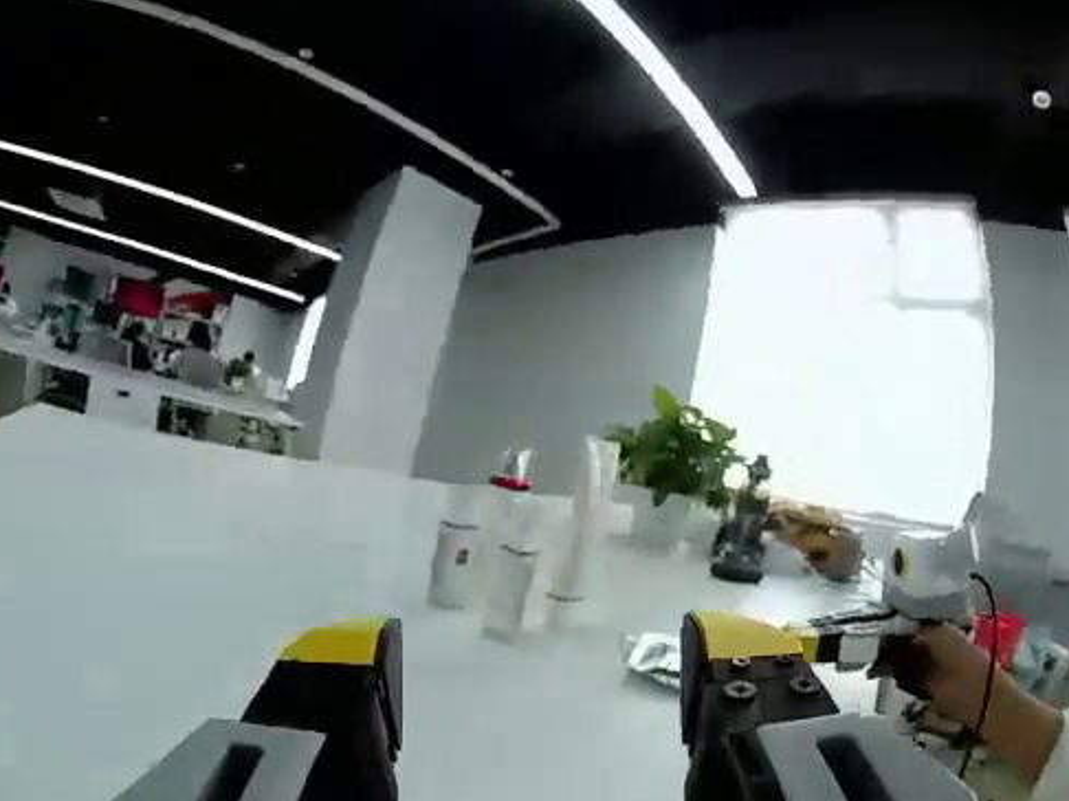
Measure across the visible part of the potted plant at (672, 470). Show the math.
Actual size ≈ 26.1 cm
Endpoints: (633, 427), (706, 507)
Size in the image = √((706 - 633)² + (507 - 427)²) = 108 px
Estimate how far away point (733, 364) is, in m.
2.446
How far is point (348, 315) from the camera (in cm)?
277.5
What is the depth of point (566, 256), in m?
3.476
